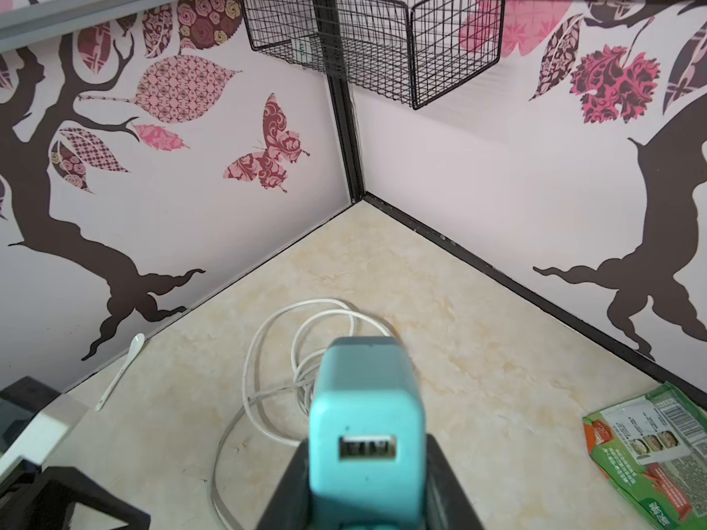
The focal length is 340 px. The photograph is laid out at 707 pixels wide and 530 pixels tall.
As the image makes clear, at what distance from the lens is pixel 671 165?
0.356 metres

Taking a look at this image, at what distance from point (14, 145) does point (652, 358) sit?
3.028 feet

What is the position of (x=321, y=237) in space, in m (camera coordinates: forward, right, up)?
(0.750, -0.070, 0.058)

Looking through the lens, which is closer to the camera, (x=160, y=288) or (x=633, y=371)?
(x=633, y=371)

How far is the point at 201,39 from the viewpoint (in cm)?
53.7

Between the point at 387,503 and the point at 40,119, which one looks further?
the point at 40,119

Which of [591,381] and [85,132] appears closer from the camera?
[591,381]

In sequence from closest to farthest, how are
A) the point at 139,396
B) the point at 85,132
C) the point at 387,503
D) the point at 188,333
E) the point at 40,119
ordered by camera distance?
the point at 387,503 → the point at 40,119 → the point at 85,132 → the point at 139,396 → the point at 188,333

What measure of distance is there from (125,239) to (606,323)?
0.802 meters

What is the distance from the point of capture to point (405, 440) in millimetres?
72

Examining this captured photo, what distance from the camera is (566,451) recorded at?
0.398 meters

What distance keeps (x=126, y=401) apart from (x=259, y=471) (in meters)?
0.267

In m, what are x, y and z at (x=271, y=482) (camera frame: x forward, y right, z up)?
(0.437, -0.104, -0.260)

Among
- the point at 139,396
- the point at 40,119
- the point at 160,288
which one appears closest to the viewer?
the point at 40,119

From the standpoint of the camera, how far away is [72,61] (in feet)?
1.526

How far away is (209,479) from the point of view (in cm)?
45.0

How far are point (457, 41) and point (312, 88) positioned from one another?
1.065 ft

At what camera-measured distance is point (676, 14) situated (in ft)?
0.971

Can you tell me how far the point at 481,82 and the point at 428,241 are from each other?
0.949ft

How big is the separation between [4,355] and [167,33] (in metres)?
0.552

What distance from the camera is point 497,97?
0.470 m

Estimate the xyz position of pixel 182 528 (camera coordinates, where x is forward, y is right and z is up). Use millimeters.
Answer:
(422, -207, -300)

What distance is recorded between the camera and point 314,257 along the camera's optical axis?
0.711 meters
